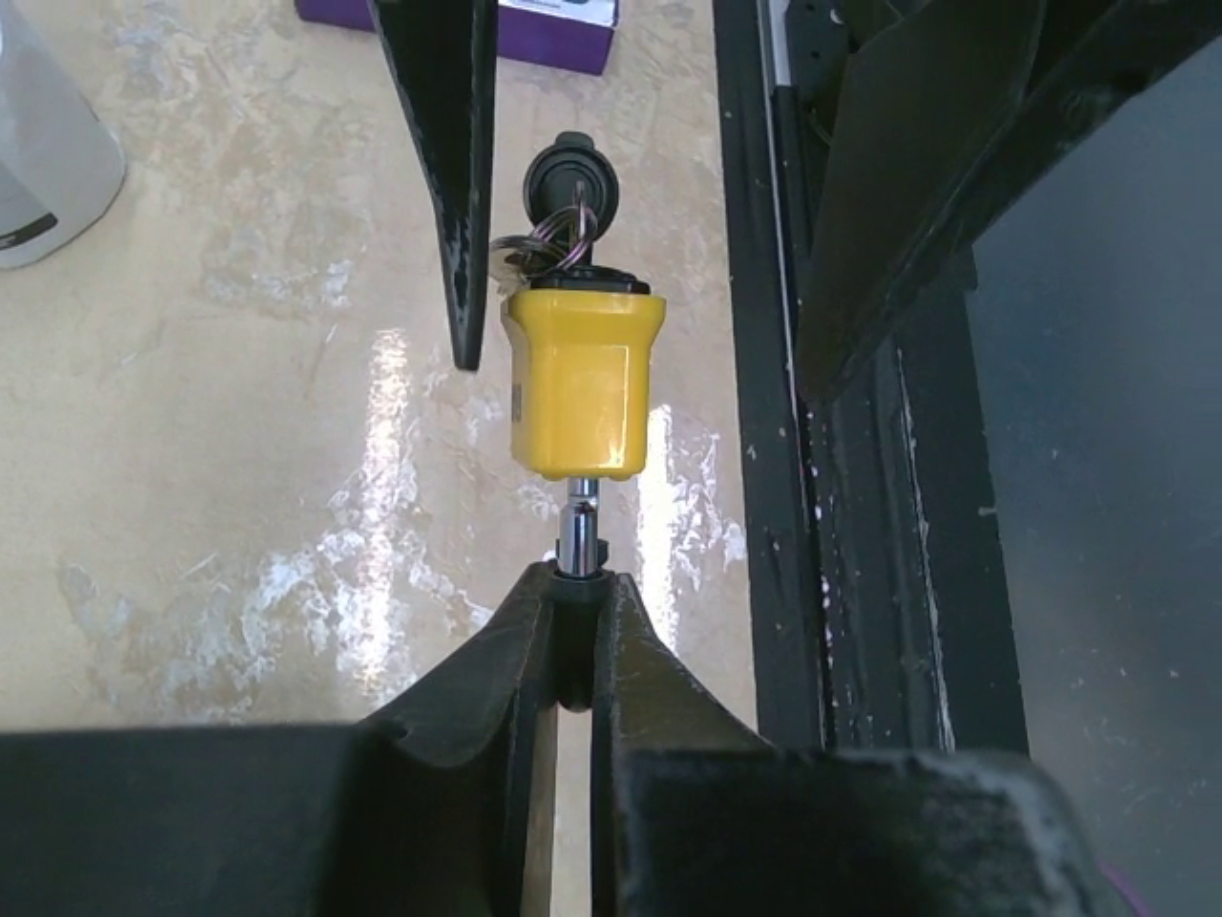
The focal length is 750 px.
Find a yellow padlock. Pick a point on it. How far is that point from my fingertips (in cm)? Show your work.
Where the fingertips would meet: pixel (581, 587), depth ≈ 14.8 cm
Yellow padlock: pixel (583, 342), depth ≈ 13.5 cm
Forward = object depth - fingertip depth = 13.5 - 14.8 = -1.3 cm
Right of the fingertips ≈ 0.1 cm
Down from the fingertips ≈ -4.6 cm
Distance = √(forward² + right² + down²) = √((-1.3)² + 0.1² + (-4.6)²) = 4.8 cm
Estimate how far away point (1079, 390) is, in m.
0.464
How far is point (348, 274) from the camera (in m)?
0.407
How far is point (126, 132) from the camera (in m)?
0.405
